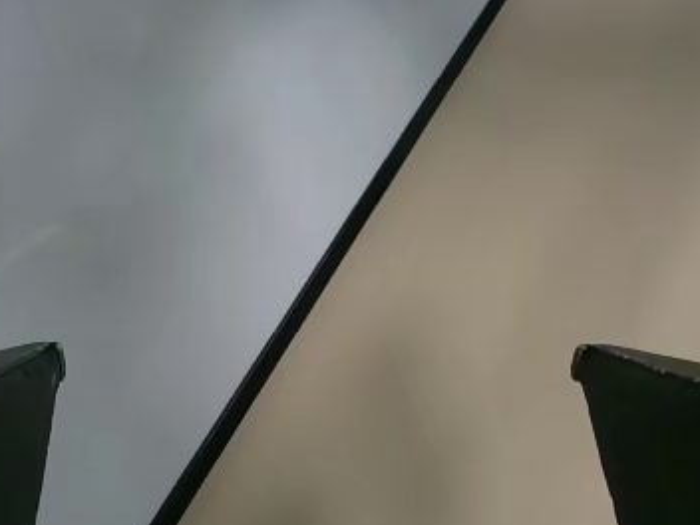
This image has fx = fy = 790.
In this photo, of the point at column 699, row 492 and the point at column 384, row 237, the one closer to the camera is the point at column 699, row 492.
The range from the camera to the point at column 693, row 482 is 81 mm.
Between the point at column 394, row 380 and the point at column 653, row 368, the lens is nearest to the point at column 653, row 368.
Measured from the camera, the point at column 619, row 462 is 97 mm away.
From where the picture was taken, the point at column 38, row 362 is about 90 mm away.
